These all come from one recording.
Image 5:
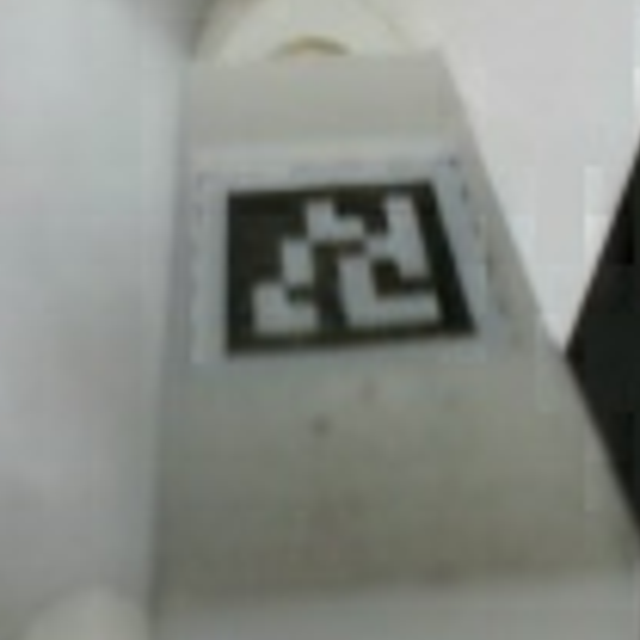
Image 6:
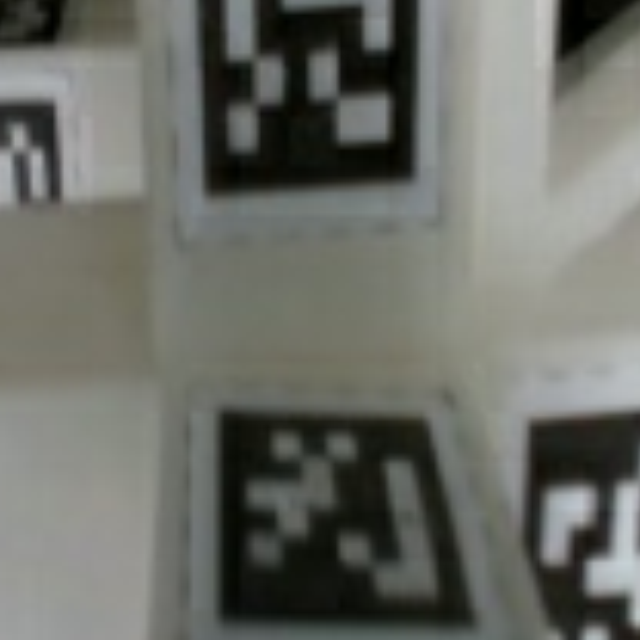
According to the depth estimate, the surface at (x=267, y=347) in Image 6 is 0.096 metres from the camera.
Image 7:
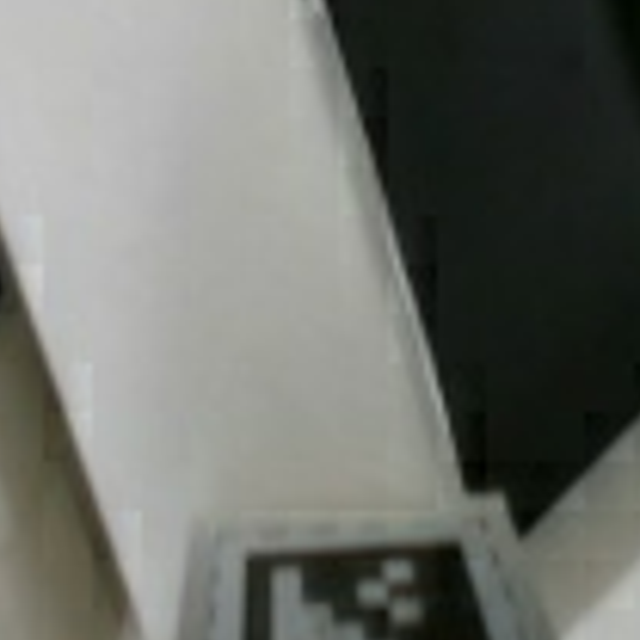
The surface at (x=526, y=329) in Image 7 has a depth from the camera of 0.196 metres.
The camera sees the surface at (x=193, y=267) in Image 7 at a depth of 0.082 metres.
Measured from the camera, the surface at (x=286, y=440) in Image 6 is 0.090 metres away.
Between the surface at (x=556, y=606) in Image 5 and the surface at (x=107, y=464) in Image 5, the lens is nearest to the surface at (x=556, y=606) in Image 5.
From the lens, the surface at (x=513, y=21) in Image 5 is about 0.142 metres away.
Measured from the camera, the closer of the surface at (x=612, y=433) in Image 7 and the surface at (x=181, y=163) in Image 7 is the surface at (x=181, y=163) in Image 7.
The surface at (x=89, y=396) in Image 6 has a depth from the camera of 0.097 metres.
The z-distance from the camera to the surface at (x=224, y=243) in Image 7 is 0.082 metres.
